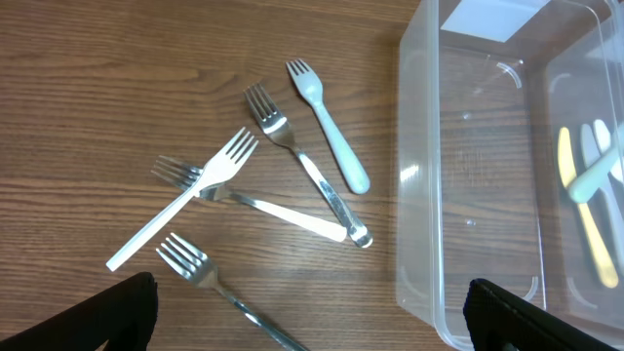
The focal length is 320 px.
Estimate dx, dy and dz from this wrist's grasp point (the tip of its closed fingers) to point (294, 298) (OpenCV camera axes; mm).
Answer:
(-15, 77, 192)

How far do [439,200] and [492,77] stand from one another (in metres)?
0.236

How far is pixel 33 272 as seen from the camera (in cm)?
26.1

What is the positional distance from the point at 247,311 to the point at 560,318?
0.314m

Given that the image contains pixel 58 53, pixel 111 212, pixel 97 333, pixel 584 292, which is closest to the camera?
pixel 97 333

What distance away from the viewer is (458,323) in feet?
0.996

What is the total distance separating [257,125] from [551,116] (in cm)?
34.4

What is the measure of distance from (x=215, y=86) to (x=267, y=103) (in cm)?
5.6

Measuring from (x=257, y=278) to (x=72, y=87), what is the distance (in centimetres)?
25.5

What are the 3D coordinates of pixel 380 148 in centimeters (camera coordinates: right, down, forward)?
(7.1, -2.9, 33.3)

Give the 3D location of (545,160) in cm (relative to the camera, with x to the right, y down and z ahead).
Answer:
(26.6, -1.8, 35.9)

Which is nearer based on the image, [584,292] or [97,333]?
[97,333]

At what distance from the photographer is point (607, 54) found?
29.8 centimetres

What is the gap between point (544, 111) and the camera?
0.374 meters

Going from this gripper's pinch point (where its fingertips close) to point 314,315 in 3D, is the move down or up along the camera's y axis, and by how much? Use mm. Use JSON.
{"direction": "down", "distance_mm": 92}

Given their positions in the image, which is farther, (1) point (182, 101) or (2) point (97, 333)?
(1) point (182, 101)

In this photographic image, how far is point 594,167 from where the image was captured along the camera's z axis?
1.116ft

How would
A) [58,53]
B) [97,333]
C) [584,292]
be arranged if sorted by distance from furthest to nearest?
[584,292] > [58,53] > [97,333]

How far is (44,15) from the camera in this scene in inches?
12.40

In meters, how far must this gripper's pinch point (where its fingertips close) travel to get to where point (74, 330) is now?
0.057

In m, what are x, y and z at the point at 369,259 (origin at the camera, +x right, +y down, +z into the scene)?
(0.054, 0.080, 0.305)

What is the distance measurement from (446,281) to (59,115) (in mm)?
403

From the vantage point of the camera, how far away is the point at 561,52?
35.3 centimetres

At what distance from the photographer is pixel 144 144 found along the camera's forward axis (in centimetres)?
29.9

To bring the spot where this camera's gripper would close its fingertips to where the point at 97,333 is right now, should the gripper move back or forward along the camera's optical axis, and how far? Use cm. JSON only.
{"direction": "back", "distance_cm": 2.5}

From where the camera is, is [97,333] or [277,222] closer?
[97,333]

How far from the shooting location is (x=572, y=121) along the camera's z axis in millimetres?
338
